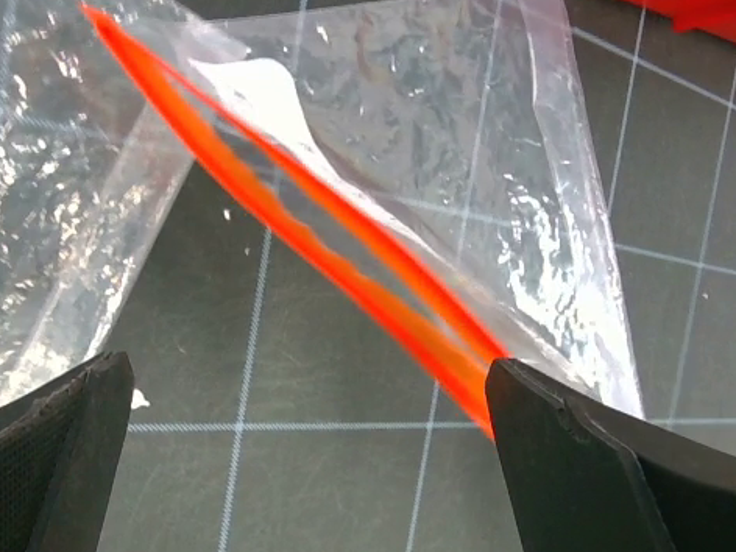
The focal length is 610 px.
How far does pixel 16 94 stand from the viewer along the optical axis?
0.642 feet

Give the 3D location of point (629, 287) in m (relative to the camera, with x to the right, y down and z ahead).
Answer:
(0.160, 0.007, 0.388)

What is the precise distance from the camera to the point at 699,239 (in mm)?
423

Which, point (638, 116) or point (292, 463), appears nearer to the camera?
point (292, 463)

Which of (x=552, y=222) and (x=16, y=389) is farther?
(x=552, y=222)

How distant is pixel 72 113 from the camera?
0.206 meters

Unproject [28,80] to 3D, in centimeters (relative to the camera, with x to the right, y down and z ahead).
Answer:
(-11.4, -6.6, 19.7)

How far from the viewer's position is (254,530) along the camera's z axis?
264 mm

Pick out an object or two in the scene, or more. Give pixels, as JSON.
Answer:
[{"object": "zipper", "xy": [307, 226]}]

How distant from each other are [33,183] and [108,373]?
107 mm

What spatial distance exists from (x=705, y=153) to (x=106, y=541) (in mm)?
415

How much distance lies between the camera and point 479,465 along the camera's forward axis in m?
0.335

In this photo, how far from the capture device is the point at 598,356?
0.377 m

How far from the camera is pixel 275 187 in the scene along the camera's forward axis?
0.825ft

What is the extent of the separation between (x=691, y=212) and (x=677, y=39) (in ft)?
0.356

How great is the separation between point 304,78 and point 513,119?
0.120 metres

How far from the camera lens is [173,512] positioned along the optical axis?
242mm

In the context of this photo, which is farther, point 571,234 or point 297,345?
point 571,234
